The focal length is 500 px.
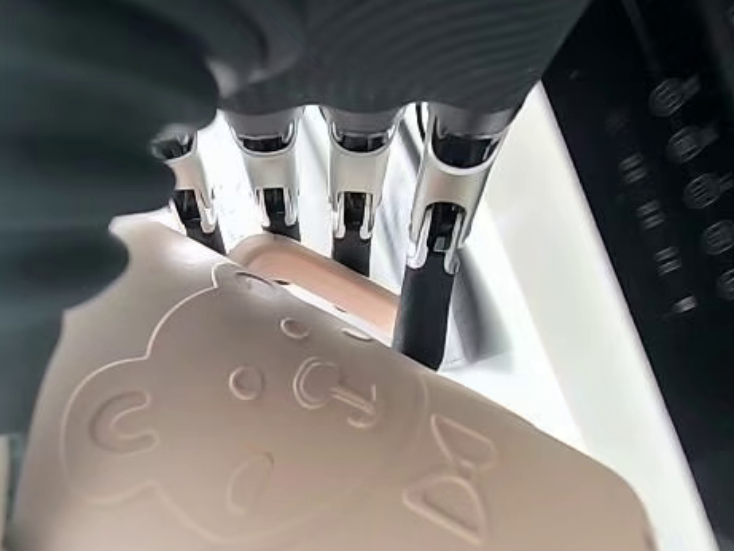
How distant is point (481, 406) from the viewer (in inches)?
4.34

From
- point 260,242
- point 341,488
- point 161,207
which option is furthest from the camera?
point 260,242

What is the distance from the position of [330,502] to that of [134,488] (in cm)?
3.3

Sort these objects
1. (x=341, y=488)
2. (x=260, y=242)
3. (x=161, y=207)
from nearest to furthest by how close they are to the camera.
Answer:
1. (x=161, y=207)
2. (x=341, y=488)
3. (x=260, y=242)

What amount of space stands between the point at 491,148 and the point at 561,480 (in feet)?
0.234

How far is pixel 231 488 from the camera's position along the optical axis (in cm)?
8.0

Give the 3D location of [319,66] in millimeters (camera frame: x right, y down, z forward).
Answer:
(-7, -29, 71)

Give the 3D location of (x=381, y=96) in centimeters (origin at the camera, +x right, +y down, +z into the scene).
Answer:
(0.2, -2.7, 8.0)

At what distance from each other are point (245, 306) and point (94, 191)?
5.3 centimetres

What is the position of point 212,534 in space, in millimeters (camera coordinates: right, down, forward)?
(-25, 42, 75)

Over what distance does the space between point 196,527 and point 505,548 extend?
5.6cm

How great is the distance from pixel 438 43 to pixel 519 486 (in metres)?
0.081

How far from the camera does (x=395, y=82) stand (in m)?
0.077

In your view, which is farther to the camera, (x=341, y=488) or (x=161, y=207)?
(x=341, y=488)

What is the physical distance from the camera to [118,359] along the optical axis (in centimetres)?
8.6

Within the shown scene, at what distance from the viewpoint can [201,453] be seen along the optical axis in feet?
0.267

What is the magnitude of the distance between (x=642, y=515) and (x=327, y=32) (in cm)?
11.0

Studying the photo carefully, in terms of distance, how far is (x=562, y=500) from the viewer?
103 mm

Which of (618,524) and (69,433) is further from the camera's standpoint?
(618,524)

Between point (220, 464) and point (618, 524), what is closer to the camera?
point (220, 464)

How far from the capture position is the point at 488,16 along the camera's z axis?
68 mm

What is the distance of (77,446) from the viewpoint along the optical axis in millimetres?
76

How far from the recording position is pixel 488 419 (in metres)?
0.108
